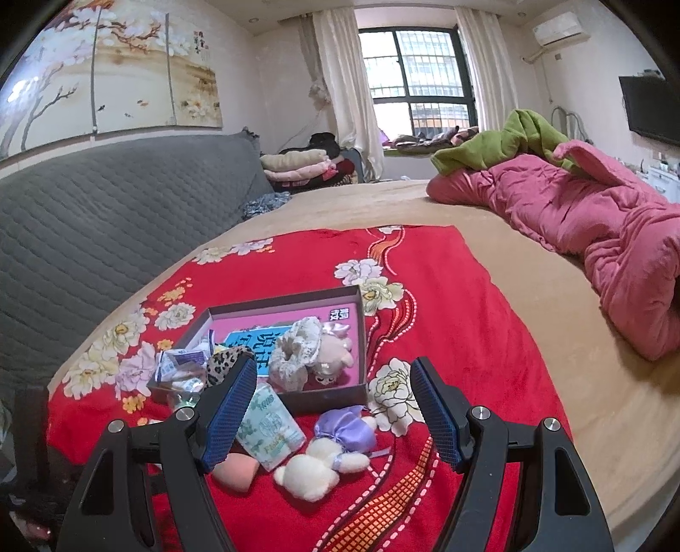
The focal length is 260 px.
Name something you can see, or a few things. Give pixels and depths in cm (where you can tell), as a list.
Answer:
- curtained window (417, 77)
- beige bed (531, 306): 35.6 cm
- rumpled pink quilt (595, 238)
- lilac bow (348, 429): 21.5 cm
- grey padded headboard (106, 212)

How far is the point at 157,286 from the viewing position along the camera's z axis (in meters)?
0.706

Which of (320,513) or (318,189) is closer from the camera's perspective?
(320,513)

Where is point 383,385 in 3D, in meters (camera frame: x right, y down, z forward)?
(0.052, 0.102, 0.268)

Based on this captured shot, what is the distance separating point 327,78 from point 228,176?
1.771 meters

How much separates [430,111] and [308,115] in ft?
5.742

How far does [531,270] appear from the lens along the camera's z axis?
17.85 inches

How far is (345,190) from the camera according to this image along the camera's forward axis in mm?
1614

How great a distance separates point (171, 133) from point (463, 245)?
63.31 inches

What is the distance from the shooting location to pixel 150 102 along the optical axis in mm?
873

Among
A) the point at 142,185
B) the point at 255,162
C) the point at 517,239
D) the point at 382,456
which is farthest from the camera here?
the point at 255,162

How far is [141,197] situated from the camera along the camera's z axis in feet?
2.469

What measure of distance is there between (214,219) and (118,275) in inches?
25.43

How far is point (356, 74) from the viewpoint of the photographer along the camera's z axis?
2015mm

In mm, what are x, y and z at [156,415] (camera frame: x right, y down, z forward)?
(-245, 171, 268)

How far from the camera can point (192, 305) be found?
0.541 meters

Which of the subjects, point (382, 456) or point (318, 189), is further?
point (318, 189)

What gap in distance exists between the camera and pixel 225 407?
81 millimetres
